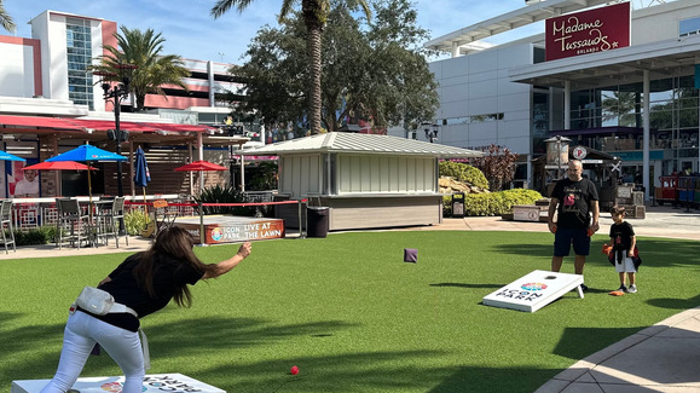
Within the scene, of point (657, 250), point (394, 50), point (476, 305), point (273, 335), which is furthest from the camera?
point (394, 50)

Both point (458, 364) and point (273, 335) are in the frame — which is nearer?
point (458, 364)

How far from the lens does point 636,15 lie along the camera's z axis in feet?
142

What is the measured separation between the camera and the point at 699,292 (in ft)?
30.4

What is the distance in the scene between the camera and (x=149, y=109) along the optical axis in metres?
72.0

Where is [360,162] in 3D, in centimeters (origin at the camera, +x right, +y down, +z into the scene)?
(33, -107, 2046)

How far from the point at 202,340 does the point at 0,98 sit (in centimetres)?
2275

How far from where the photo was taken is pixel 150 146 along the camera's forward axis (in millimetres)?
31069

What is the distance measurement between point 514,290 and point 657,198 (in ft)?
95.4

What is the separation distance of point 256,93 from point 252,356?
3116 centimetres

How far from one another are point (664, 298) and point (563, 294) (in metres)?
1.33

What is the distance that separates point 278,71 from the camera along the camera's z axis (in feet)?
116

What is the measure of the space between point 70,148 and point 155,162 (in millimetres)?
4826

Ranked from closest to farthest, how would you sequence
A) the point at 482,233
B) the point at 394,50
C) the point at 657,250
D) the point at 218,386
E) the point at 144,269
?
the point at 144,269 → the point at 218,386 → the point at 657,250 → the point at 482,233 → the point at 394,50

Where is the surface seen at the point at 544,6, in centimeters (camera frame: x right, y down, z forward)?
(1409, -1379, 4809)

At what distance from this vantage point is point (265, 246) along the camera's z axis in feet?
51.9

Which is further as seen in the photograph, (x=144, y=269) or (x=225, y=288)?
(x=225, y=288)

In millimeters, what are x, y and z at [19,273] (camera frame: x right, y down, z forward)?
(-5948, 1392, 11155)

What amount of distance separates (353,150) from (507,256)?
24.7ft

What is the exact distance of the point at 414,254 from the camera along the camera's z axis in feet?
40.6

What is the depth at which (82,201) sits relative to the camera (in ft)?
59.4

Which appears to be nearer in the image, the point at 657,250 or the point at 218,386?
the point at 218,386

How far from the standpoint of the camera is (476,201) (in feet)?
88.5
